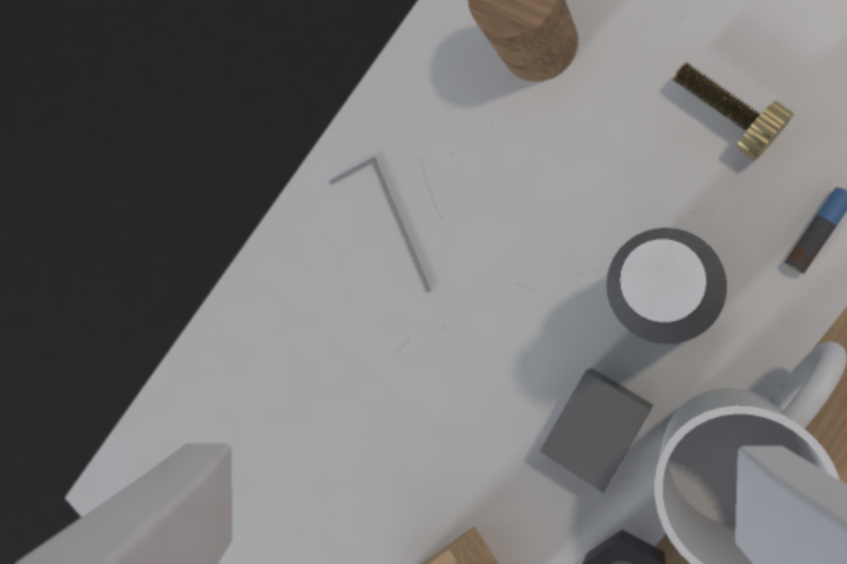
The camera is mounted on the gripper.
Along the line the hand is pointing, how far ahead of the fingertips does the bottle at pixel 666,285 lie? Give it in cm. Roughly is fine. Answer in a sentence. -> In the pointing direction, the distance still to close between the jaws and the bottle at pixel 666,285 is 13 cm.
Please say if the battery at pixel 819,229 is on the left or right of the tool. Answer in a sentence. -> Relative to my fingers, the battery at pixel 819,229 is on my right.
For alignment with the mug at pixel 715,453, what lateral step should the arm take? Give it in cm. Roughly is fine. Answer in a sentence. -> Centering the tool tip on the mug at pixel 715,453 calls for a sideways translation of 13 cm to the right.
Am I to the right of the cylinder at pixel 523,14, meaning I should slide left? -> No.
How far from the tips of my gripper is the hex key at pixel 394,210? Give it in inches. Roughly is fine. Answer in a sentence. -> Measured at the fingertips, my distance to the hex key at pixel 394,210 is 12 in.
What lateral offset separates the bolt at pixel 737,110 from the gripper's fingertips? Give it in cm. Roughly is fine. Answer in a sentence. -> Laterally, the bolt at pixel 737,110 lies away from the gripper tips by 14 cm to the right.
